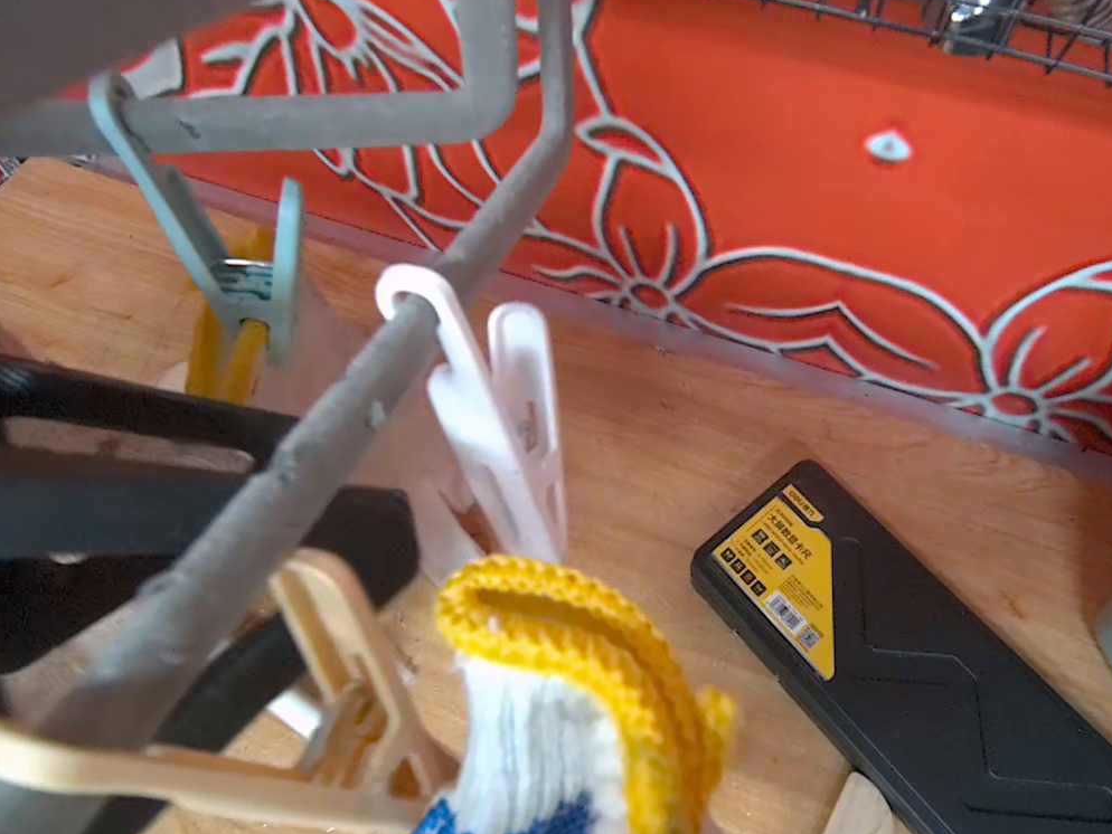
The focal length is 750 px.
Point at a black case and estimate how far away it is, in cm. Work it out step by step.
Position in the image: (951, 728)
Edges: (890, 806), (1041, 674)
Span in pixels = sqrt((1041 - 890)^2 + (806 - 674)^2) = 201 px
Physical span: about 9.3 cm
Distance = focal length * physical span / span in pixels = 750 * 9.3 / 201 = 34.7 cm
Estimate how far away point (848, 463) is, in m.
0.428
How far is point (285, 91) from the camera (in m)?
0.454
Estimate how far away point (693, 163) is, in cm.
39.7
